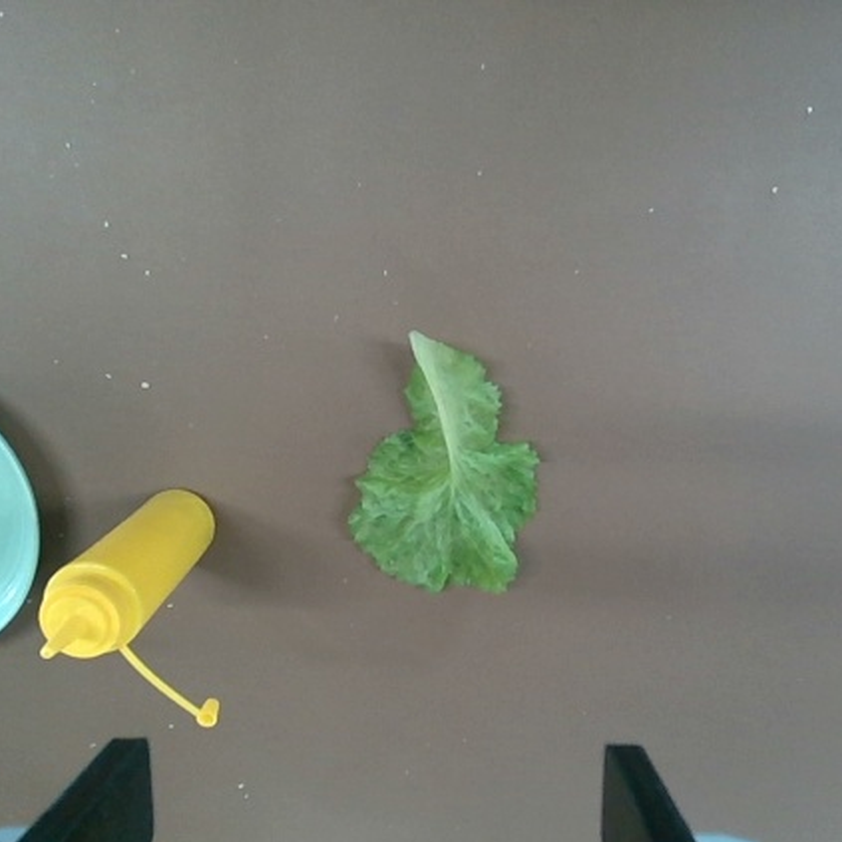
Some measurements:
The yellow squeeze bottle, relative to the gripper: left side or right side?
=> left
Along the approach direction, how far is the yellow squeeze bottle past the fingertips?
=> 192 millimetres
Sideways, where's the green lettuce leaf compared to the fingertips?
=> right: 20 millimetres
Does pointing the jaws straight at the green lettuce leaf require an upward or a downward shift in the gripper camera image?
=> up
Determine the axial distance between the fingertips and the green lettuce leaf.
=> 315 millimetres
